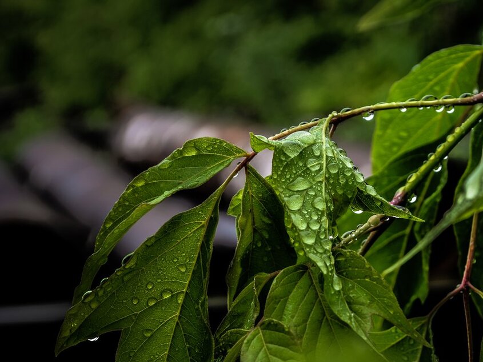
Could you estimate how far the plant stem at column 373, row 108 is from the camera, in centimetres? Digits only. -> 27.3
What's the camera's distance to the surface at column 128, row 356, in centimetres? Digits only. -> 25.4
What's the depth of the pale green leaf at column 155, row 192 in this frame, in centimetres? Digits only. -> 25.5
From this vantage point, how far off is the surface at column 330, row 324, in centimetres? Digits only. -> 24.1
